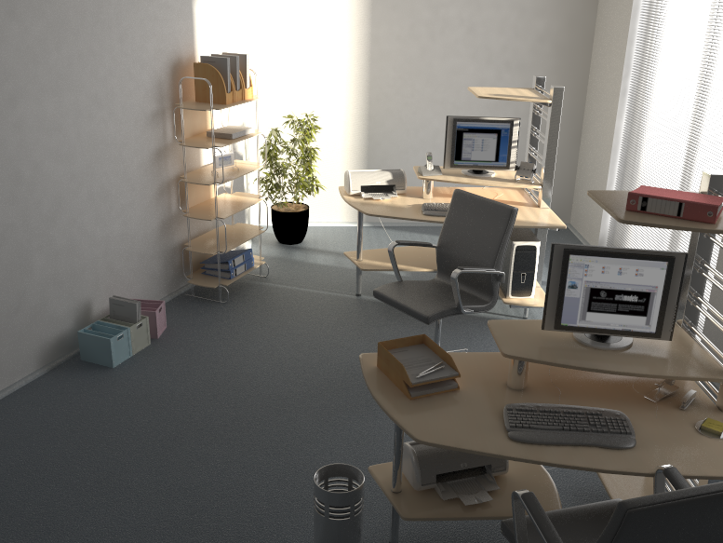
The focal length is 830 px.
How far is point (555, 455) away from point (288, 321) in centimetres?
303

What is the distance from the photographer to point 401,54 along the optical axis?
7.21 metres

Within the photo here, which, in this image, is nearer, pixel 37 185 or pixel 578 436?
pixel 578 436

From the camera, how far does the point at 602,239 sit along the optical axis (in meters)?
7.07

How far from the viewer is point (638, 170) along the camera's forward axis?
641 cm

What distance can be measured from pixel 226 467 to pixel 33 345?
1.56 meters

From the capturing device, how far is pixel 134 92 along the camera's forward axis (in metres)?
5.29

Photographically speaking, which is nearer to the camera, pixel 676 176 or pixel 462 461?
pixel 462 461

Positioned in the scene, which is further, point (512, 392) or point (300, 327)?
point (300, 327)

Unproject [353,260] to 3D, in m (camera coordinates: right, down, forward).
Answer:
(-0.06, -0.08, 6.03)

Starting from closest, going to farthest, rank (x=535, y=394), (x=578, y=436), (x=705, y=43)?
1. (x=578, y=436)
2. (x=535, y=394)
3. (x=705, y=43)

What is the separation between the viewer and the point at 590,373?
11.4ft

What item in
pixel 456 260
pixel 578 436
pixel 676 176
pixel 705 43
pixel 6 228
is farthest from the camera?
pixel 676 176

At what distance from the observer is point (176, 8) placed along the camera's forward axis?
5.55 meters

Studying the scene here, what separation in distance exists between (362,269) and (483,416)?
2836 millimetres

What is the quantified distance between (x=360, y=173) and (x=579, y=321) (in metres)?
2.92

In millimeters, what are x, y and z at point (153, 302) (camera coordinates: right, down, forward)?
(-1374, 204, 5471)

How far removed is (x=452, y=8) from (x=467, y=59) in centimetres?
44

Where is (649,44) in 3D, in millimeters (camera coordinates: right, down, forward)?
(2162, -1704, 6257)

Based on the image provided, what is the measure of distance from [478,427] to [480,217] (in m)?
1.99

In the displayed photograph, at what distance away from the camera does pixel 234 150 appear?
651cm

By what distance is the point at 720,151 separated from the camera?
515 cm

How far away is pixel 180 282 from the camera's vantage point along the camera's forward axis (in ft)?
20.0
